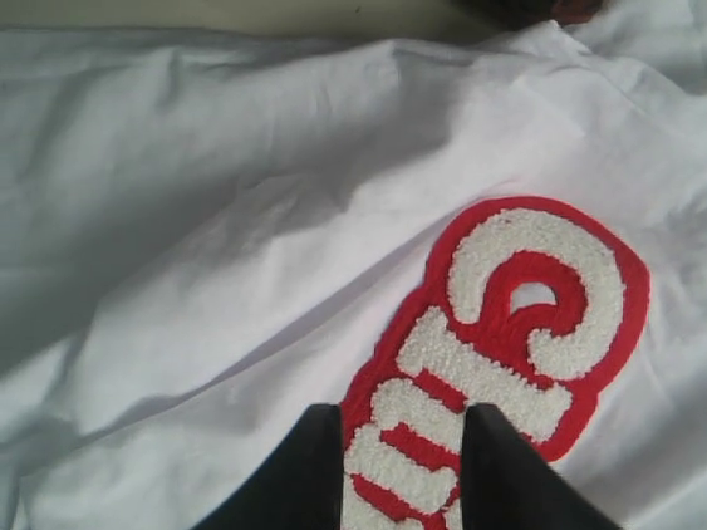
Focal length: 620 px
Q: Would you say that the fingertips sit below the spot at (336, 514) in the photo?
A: no
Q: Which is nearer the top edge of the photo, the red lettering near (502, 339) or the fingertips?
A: the red lettering near (502, 339)
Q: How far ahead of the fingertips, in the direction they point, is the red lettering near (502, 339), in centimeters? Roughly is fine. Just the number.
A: 13
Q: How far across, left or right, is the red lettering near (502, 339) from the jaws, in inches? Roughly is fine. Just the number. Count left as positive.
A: -2
